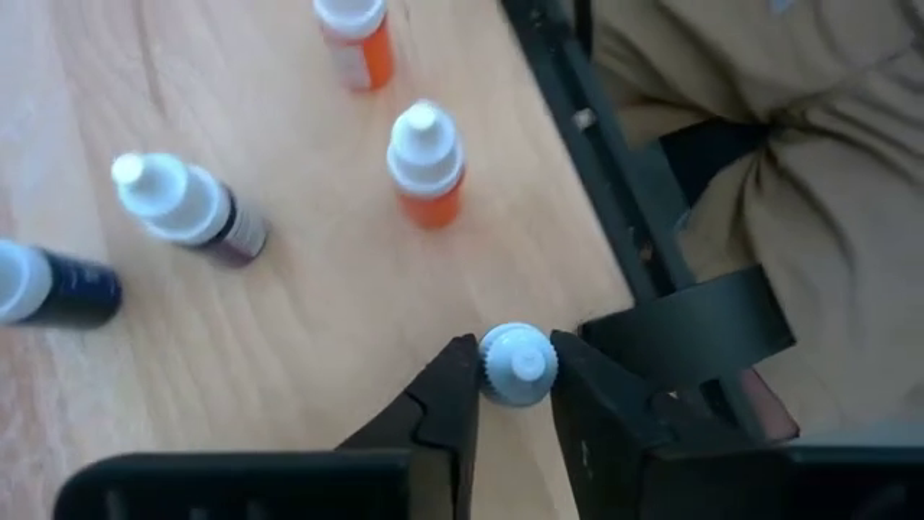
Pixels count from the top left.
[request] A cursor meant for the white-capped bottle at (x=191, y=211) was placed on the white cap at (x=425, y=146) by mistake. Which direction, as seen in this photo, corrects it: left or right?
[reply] left
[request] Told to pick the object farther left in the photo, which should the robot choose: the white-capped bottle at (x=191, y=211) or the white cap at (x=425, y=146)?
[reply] the white-capped bottle
